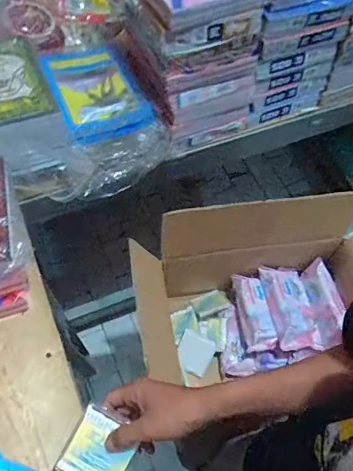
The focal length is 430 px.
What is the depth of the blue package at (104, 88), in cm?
73.1
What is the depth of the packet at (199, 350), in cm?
90.1
